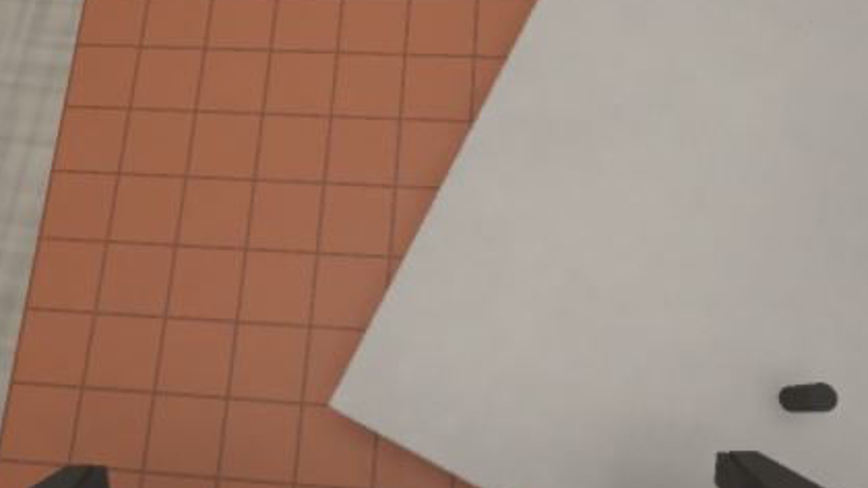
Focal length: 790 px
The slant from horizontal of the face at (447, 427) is 0°.
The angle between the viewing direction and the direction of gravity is 13°.
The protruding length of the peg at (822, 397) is 13 mm.
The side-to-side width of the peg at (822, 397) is 5 mm.
